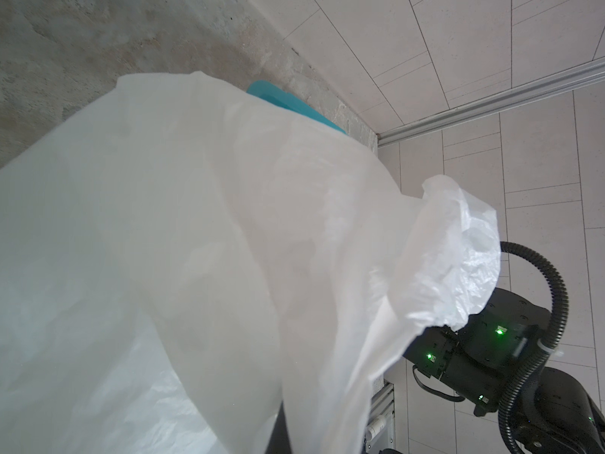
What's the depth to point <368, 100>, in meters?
0.692 meters
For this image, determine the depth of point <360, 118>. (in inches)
30.3 inches
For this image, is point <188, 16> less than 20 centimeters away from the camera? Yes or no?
no
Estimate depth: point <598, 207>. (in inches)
22.7 inches
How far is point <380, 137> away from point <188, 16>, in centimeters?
65.7 centimeters
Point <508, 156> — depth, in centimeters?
67.3 centimeters
